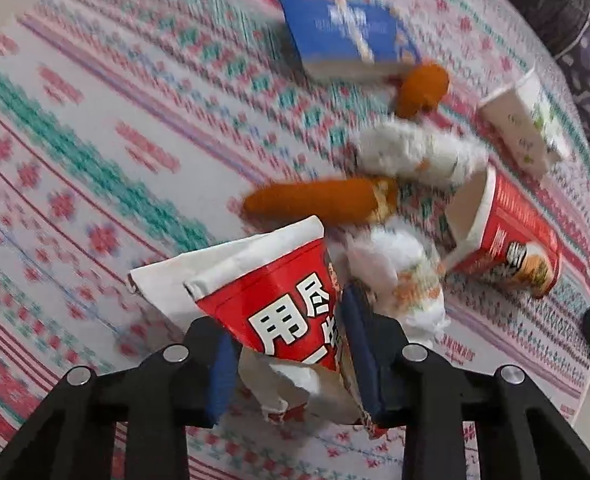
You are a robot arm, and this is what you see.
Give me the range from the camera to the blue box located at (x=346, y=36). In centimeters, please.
17.2
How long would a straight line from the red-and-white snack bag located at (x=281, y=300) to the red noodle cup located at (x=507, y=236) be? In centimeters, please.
14.2
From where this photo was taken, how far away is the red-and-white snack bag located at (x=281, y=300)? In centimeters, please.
10.2
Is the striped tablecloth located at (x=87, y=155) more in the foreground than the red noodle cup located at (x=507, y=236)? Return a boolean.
True
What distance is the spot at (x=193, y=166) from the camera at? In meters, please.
0.156
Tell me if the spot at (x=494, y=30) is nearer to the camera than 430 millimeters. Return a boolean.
True
